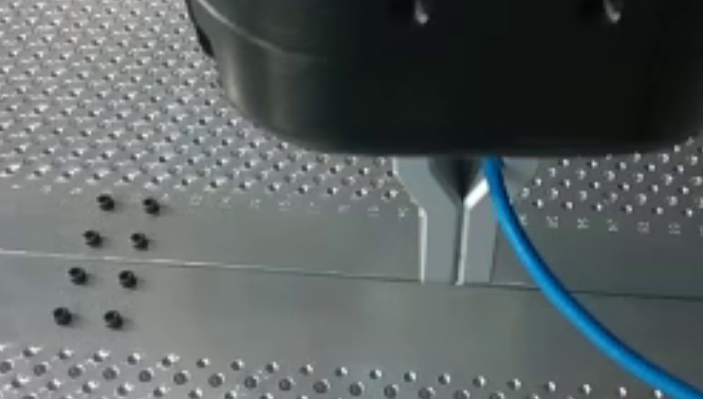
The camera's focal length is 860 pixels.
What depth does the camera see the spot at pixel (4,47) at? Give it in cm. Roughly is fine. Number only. 70
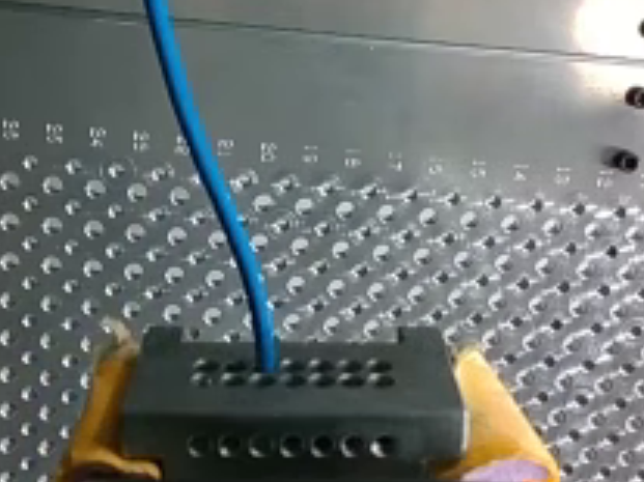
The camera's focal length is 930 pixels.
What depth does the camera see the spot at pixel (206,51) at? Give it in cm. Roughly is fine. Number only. 42
